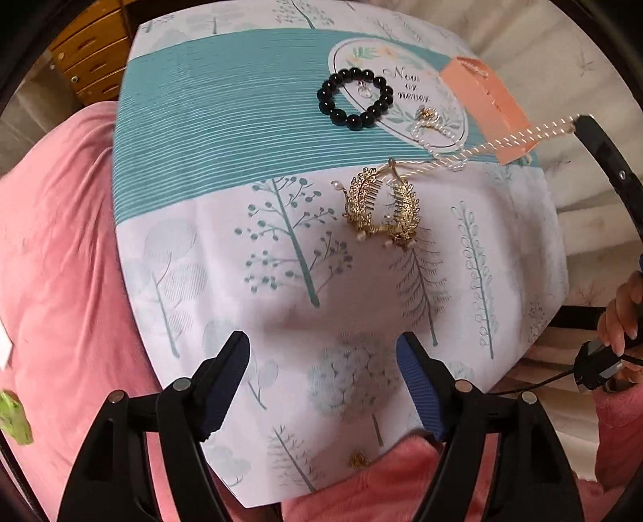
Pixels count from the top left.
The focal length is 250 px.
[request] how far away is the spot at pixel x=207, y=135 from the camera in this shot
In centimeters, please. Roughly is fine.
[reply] Around 17 cm
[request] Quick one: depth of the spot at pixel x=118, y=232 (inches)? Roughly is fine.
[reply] Around 6 in
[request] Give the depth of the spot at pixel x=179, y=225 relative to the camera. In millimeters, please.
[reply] Around 165 mm
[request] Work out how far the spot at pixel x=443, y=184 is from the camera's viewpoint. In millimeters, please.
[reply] Around 230 mm
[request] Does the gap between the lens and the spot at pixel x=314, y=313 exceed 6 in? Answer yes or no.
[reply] Yes
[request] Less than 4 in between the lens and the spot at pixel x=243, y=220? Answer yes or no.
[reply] No
